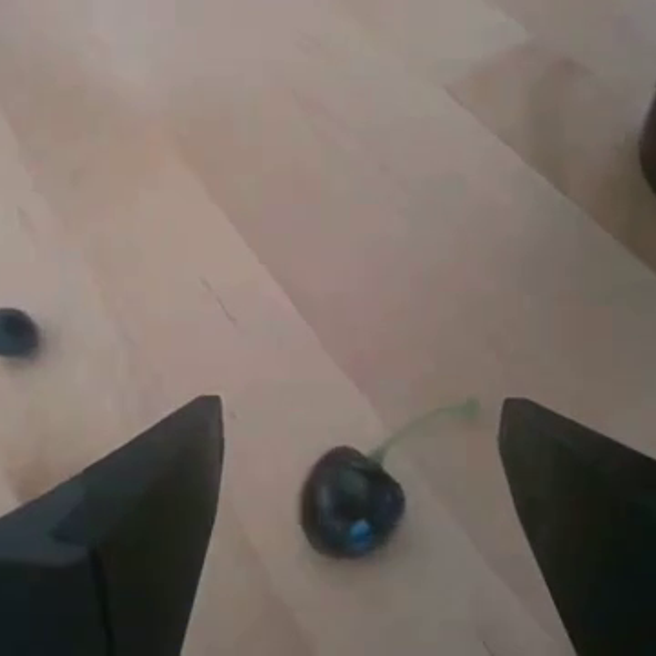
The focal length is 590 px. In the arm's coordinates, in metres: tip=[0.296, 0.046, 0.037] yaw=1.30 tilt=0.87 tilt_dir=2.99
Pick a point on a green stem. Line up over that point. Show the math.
Green stem: pixel (420, 423)
Spot straight below the gripper: (388, 488)
Gap right in the picture ~ 0.010 m
Gap up in the picture ~ 0.021 m
Picture right, in the arm's axes = (cos(yaw), sin(yaw)) = (cos(1.30), sin(1.30)) = (0.267, 0.964)
Picture up, in the arm's axes = (-sin(yaw), cos(yaw)) = (-0.964, 0.267)
Move = gap right * picture right + gap up * picture up = 0.010 * (0.267, 0.964) + 0.021 * (-0.964, 0.267) = (-0.018, 0.015) m
New position = tip + move = (0.296, 0.046) + (-0.018, 0.015) = (0.278, 0.061) m
Length of the move = sqrt((-0.018)**2 + 0.015**2) = 0.023 m
Lined up already (within 0.02 m)? 0.023 >= 0.02, so no
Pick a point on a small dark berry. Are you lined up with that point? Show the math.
Small dark berry: pixel (8, 328)
Spot straight below the gripper: (388, 488)
Gap right in the picture ~ -0.120 m
Gap up in the picture ~ 0.055 m
Picture right, in the arm's axes = (cos(yaw), sin(yaw)) = (cos(1.30), sin(1.30)) = (0.267, 0.964)
Picture up, in the arm's axes = (-sin(yaw), cos(yaw)) = (-0.964, 0.267)
Move = gap right * picture right + gap up * picture up = -0.120 * (0.267, 0.964) + 0.055 * (-0.964, 0.267) = (-0.085, -0.101) m
New position = tip + move = (0.296, 0.046) + (-0.085, -0.101) = (0.211, -0.055) m
Length of the move = sqrt((-0.085)**2 + (-0.101)**2) = 0.132 m
Lined up (within 0.02 m)? 0.132 >= 0.02, so no
